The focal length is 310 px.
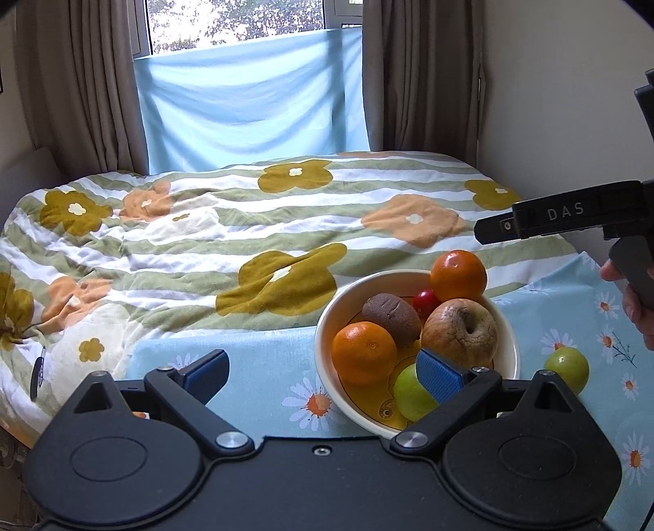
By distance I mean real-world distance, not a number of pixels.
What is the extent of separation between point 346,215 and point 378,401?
0.67 m

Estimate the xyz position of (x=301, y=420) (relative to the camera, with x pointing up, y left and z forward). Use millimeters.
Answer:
(-123, 18, 253)

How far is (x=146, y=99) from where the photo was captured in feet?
3.65

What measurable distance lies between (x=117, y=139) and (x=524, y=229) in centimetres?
161.0

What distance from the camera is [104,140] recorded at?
1.05m

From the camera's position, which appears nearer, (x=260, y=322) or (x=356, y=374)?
(x=356, y=374)

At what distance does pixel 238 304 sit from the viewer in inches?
24.45

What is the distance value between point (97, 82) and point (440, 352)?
1.58m

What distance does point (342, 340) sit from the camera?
256mm

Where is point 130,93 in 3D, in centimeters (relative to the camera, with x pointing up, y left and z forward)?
(88.6, 89.4, 100.2)

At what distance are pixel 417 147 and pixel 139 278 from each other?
133.3 cm

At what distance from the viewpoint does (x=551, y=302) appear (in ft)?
1.08

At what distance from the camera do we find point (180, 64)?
104.4cm

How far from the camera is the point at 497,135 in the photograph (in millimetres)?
1081

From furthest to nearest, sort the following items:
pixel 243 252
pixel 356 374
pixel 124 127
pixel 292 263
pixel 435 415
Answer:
pixel 124 127 > pixel 243 252 > pixel 292 263 > pixel 356 374 > pixel 435 415

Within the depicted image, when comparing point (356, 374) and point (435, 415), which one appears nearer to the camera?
point (435, 415)

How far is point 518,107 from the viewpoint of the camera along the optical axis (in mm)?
890

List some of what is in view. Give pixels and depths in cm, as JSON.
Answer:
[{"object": "blue sheet", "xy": [254, 94], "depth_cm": 122.6}, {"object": "wrinkled brown apple", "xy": [460, 333], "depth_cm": 23.3}, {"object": "loose green fruit", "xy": [566, 370], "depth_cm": 21.3}, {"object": "daisy-print blue cloth", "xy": [262, 364], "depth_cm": 30.0}, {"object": "brown kiwi", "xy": [390, 317], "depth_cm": 28.3}, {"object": "cream bowl", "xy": [327, 339], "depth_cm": 28.3}]
